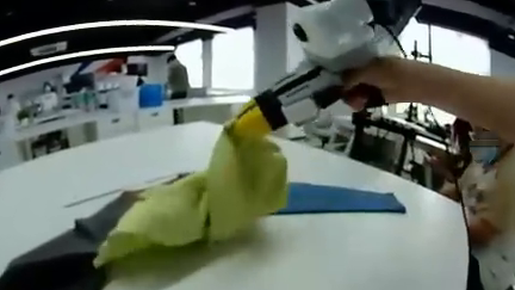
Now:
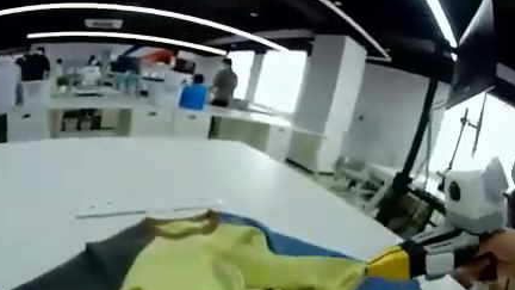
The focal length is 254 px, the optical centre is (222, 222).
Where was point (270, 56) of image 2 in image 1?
[217, 40]
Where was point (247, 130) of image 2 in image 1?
[209, 113]
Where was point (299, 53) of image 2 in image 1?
[245, 29]
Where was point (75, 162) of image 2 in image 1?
[52, 172]
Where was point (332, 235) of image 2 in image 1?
[298, 171]
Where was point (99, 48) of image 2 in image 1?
[50, 74]
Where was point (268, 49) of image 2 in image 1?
[214, 33]
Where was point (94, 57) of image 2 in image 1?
[48, 84]
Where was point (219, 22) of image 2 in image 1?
[160, 18]
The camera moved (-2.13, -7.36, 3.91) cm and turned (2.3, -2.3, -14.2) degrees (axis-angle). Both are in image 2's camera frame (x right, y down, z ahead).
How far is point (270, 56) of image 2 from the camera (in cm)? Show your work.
Match in image 1: (217, 40)
Lens distortion: too large to triangulate
Estimated depth ≈ 486.9 cm
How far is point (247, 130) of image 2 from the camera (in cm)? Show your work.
Match in image 1: (209, 113)
Lens distortion: too large to triangulate
Estimated depth ≈ 312.1 cm
